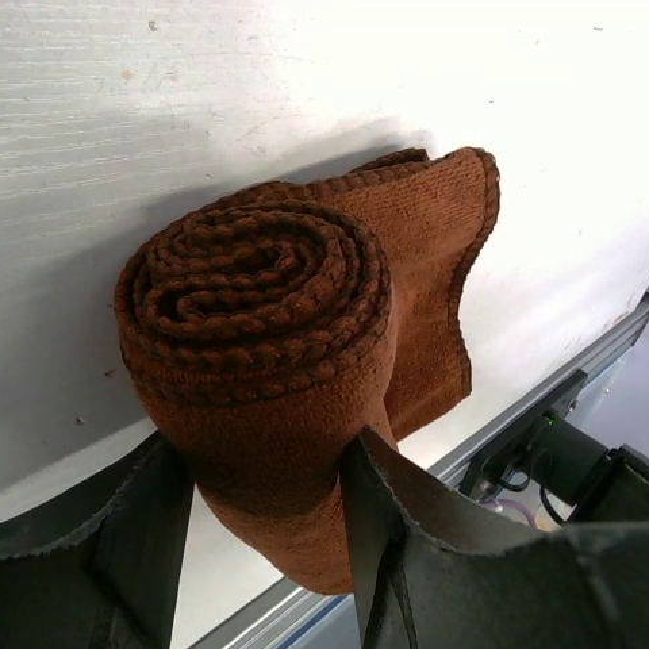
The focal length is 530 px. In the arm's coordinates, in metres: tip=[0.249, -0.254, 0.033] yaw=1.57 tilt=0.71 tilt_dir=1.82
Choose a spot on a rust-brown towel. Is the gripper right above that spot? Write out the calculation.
Rust-brown towel: pixel (287, 317)
Going straight down, the gripper lands at: (219, 368)
Error right in the picture ~ -0.010 m, after correcting for the viewing angle (in raw pixels, the point is right of the landing spot)
Error up in the picture ~ 0.052 m
Picture right, in the arm's axes = (cos(yaw), sin(yaw)) = (cos(1.57), sin(1.57)) = (0.001, 1.000)
Picture up, in the arm's axes = (-sin(yaw), cos(yaw)) = (-1.000, 0.001)
Move = error right * picture right + error up * picture up = -0.010 * (0.001, 1.000) + 0.052 * (-1.000, 0.001) = (-0.052, -0.010) m
Goal = tip + move = (0.249, -0.254) + (-0.052, -0.010) = (0.197, -0.264) m
Distance to move = sqrt((-0.052)**2 + (-0.010)**2) = 0.053 m
Lined up (within 0.02 m)? 0.053 >= 0.02, so no
